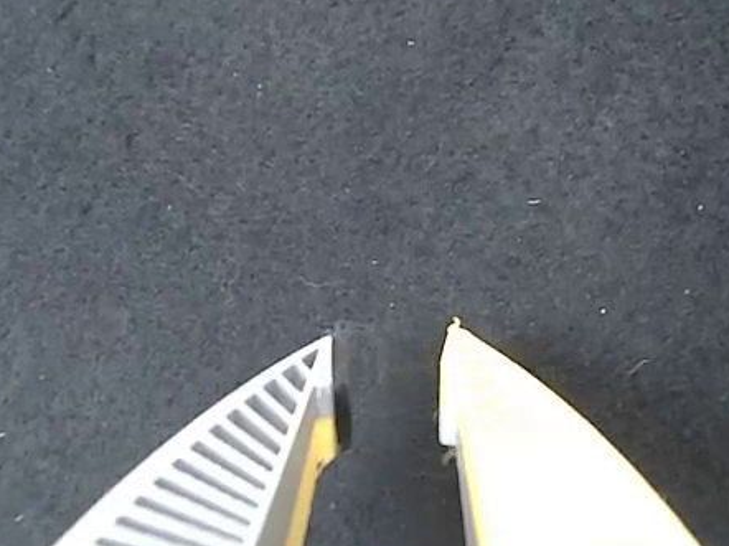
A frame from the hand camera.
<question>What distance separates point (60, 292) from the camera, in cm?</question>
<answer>About 15.8 centimetres from the camera.</answer>
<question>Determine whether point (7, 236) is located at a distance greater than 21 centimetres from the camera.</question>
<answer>nope</answer>
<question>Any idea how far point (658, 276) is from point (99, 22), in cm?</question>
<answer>They're about 13.0 centimetres apart.</answer>
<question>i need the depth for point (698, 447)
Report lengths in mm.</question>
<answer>144 millimetres.</answer>
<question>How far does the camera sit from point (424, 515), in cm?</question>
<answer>14.6 centimetres.</answer>
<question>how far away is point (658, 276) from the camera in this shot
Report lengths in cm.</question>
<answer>About 14.8 centimetres from the camera.</answer>
